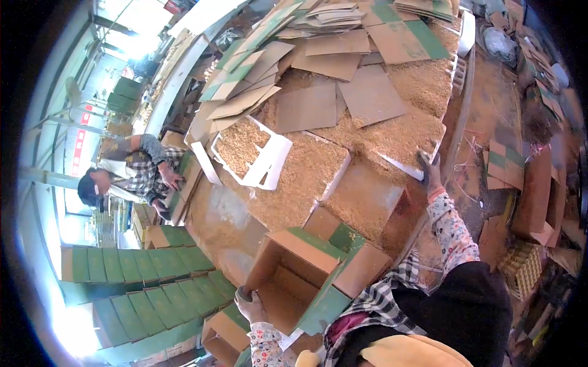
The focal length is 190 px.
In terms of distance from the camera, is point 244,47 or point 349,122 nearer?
point 349,122

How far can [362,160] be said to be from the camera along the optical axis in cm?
61.9

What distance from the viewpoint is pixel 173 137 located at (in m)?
2.078

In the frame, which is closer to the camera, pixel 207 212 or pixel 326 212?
pixel 326 212

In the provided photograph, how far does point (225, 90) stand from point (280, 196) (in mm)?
469

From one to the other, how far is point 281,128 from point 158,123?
208.7cm

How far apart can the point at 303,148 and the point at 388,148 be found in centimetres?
27.5

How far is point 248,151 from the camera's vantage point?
537 millimetres

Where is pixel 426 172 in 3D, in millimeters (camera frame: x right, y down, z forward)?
(318, -39, 432)

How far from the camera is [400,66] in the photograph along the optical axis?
515 millimetres

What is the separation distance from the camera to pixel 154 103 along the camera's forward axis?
1561 mm

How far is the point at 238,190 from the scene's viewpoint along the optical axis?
74.8cm

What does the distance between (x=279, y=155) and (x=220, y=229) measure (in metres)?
0.539

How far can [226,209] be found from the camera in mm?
845

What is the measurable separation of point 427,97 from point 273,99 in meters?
0.582

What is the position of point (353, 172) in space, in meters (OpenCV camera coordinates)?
(0.158, -0.050, 0.634)

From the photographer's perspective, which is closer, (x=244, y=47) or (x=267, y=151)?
(x=267, y=151)

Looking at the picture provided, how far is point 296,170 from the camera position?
62.5cm

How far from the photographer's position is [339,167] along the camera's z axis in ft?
1.901

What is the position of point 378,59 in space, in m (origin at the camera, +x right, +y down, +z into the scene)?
(0.261, -0.469, 0.543)

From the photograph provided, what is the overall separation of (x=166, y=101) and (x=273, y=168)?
210.9 centimetres
